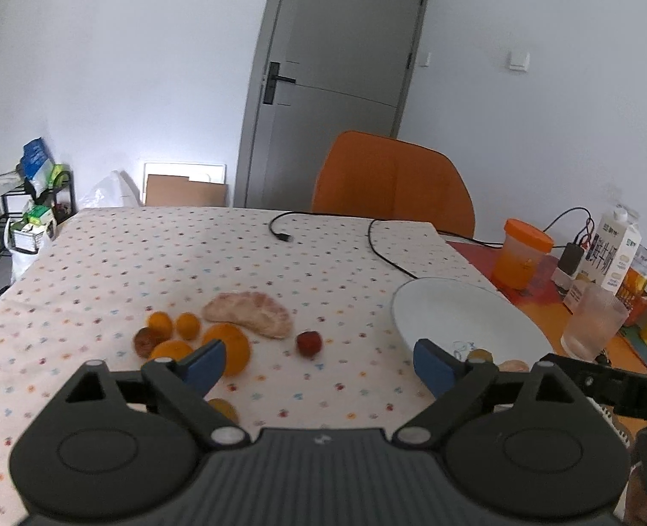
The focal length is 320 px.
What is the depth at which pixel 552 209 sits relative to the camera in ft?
2.731

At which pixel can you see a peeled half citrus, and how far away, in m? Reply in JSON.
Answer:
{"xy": [250, 313], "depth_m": 0.302}

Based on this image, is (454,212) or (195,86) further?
(195,86)

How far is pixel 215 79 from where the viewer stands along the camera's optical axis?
54.64 inches

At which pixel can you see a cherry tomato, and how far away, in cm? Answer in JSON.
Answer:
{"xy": [308, 343], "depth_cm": 27.6}

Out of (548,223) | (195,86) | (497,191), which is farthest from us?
(195,86)

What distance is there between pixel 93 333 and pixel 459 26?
1.791 m

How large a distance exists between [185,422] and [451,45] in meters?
1.777

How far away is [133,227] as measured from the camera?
0.429m

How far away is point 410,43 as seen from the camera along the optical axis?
1.509 metres

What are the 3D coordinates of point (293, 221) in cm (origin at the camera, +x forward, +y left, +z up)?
(55.2, 5.2, 7.3)

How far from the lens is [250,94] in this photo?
1471 mm

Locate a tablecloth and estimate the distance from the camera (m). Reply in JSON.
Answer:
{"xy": [197, 260], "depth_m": 0.383}

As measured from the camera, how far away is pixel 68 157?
4.294ft

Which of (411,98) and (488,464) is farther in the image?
(411,98)

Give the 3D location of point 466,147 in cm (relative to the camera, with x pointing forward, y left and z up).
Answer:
(123.6, -63.2, 51.0)

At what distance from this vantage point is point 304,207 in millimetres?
1867

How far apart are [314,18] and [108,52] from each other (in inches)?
44.47

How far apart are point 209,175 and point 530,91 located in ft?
5.228

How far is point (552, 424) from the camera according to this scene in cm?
5.2
